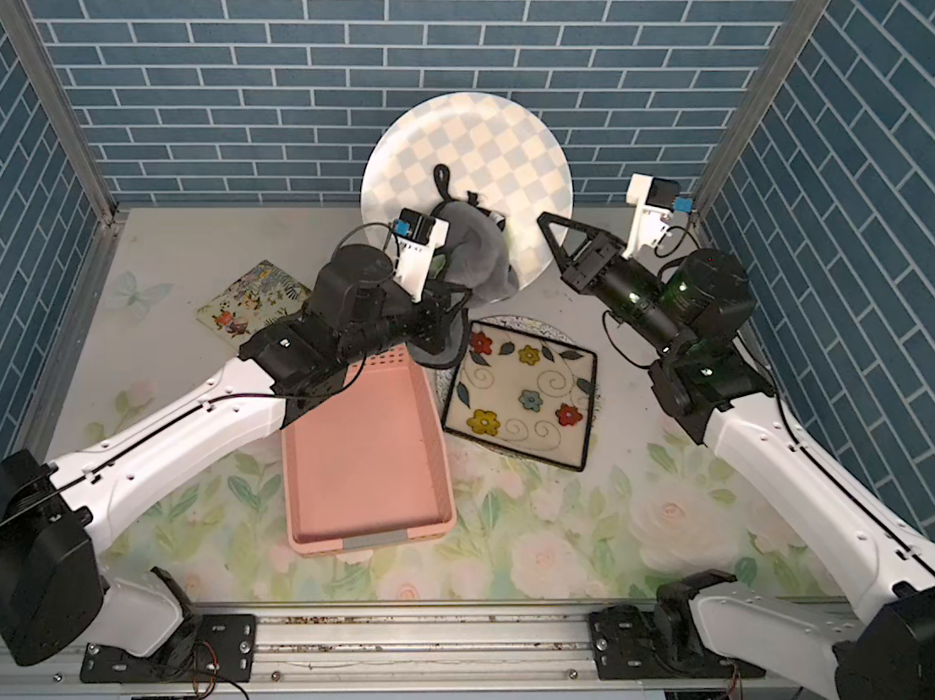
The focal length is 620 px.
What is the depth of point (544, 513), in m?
0.862
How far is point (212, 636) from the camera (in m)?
0.758
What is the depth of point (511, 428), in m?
0.922
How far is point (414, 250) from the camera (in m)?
0.653
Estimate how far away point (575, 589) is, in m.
0.799
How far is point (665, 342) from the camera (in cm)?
62.2
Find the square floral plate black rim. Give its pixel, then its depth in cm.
(532, 396), 95.6 cm
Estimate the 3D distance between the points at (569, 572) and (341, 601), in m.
0.300
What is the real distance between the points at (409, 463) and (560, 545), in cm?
22.8
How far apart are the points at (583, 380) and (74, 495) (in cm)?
75.6
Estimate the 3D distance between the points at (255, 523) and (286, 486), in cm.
10.0
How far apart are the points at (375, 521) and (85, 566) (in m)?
0.494
